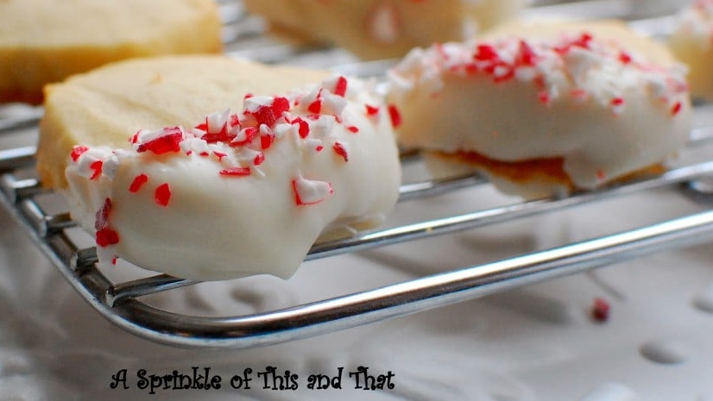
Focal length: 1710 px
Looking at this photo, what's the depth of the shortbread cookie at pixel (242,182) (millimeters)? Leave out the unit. 232
